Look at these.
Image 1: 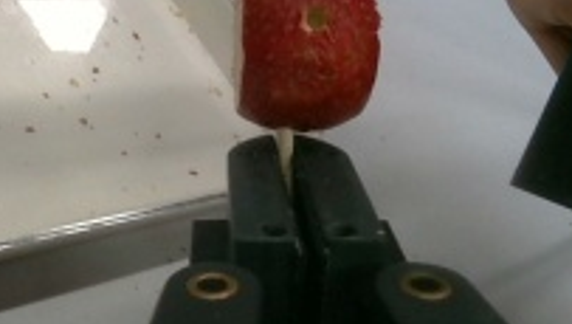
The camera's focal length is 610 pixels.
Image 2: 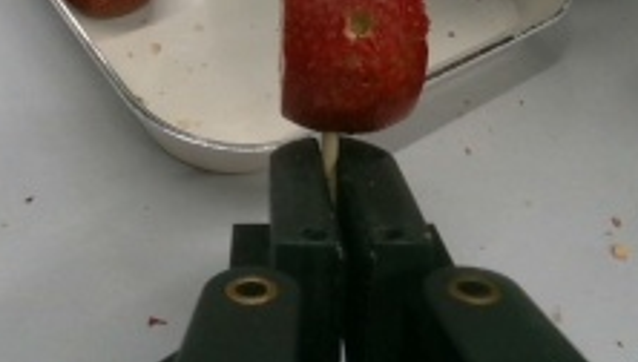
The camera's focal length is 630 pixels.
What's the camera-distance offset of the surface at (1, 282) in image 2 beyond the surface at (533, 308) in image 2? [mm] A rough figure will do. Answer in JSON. {"estimate_mm": 54}
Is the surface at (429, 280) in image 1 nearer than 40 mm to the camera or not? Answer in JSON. {"estimate": false}
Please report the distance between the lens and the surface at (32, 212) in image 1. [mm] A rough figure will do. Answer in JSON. {"estimate_mm": 143}
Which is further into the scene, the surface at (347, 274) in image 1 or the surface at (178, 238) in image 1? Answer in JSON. {"estimate": "surface at (178, 238) in image 1"}
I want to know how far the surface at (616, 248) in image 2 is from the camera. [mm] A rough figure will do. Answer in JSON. {"estimate_mm": 164}
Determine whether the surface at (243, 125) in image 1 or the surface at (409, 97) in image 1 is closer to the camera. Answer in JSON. {"estimate": "surface at (243, 125) in image 1"}
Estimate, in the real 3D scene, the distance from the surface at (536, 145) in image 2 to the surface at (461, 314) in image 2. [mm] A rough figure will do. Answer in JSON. {"estimate_mm": 125}
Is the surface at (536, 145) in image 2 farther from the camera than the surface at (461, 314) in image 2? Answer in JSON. {"estimate": true}
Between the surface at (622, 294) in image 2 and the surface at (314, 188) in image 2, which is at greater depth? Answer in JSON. {"estimate": "surface at (622, 294) in image 2"}
